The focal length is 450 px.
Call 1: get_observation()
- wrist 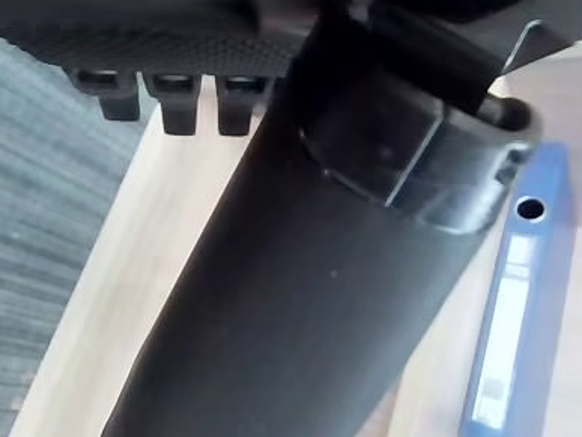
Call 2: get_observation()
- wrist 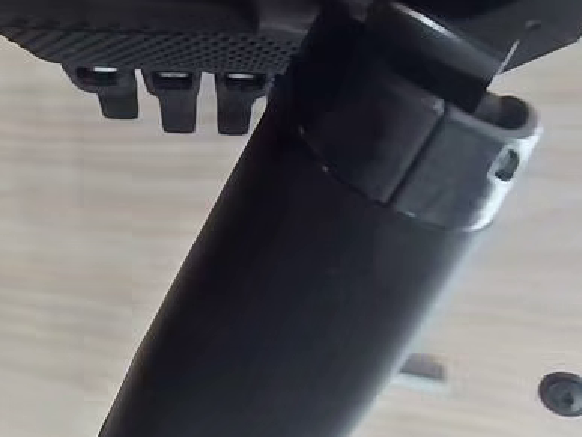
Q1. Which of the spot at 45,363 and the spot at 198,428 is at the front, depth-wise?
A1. The spot at 198,428

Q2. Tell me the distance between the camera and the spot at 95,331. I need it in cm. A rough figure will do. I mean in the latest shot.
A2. About 33cm

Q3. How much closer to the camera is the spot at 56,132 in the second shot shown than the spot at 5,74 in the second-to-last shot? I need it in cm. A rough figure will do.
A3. 19cm

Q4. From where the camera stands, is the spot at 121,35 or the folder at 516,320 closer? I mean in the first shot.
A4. The spot at 121,35

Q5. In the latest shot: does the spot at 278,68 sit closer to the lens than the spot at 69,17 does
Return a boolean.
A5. False

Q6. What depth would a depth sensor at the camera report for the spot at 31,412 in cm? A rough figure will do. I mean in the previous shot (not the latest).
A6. About 55cm

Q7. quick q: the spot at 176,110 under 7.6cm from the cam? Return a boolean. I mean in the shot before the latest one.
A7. False

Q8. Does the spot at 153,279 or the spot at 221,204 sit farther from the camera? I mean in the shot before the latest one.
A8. The spot at 153,279

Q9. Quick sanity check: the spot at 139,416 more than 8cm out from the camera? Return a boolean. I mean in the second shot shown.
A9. False

